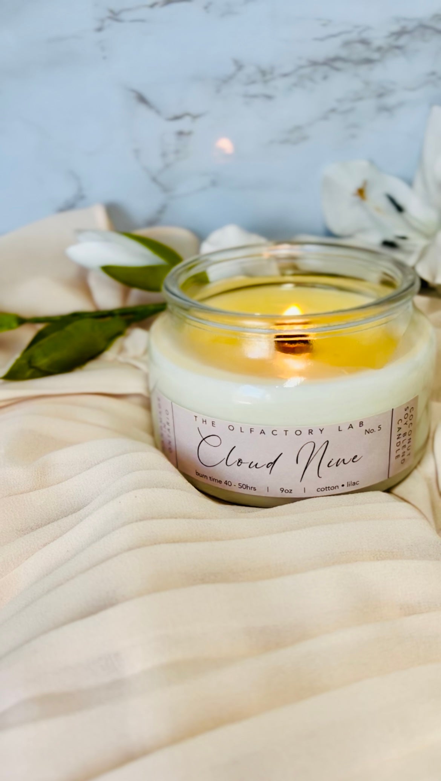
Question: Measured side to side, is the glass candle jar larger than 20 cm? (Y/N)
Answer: N

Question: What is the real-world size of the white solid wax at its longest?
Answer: about 9.4 cm

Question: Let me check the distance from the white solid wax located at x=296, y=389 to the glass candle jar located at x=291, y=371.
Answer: about 0.9 cm

